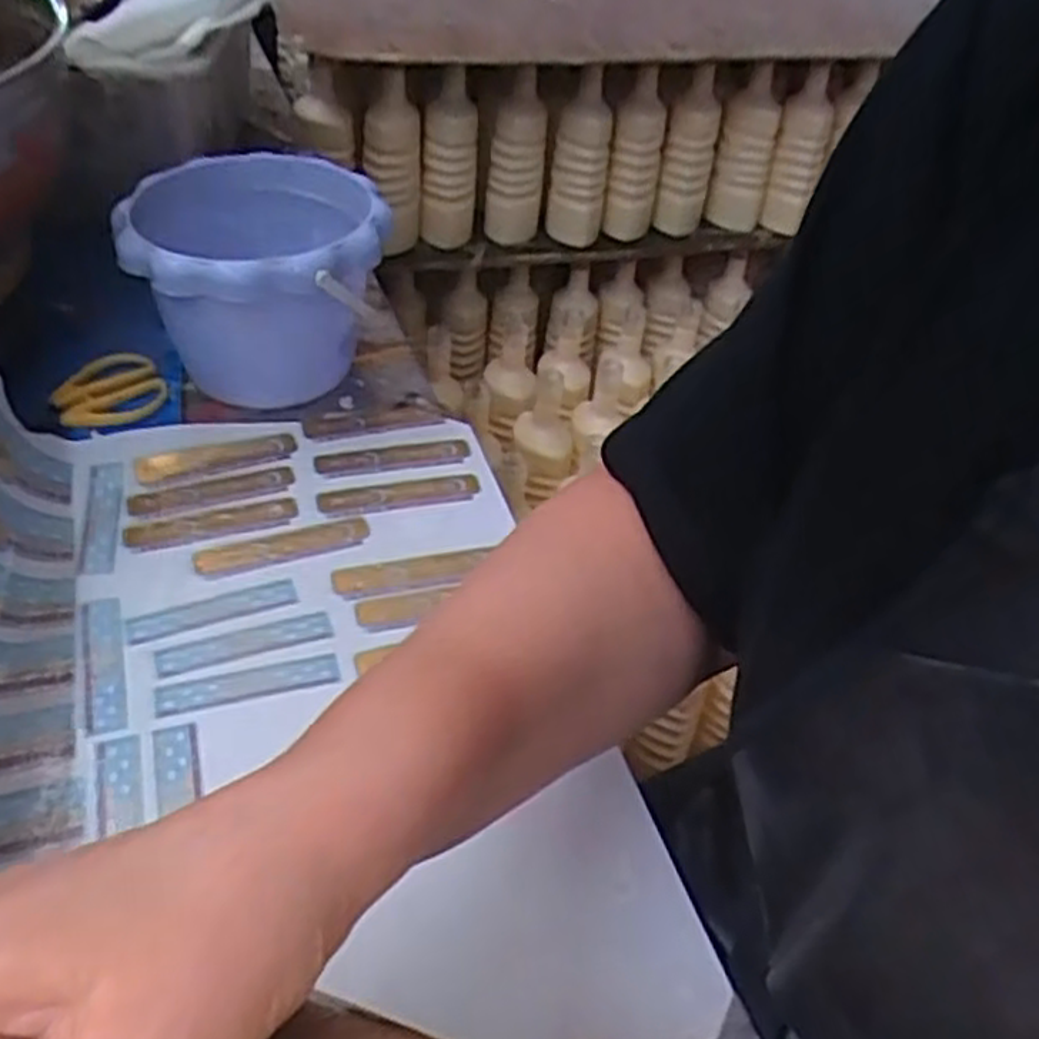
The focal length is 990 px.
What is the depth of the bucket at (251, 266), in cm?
60.3
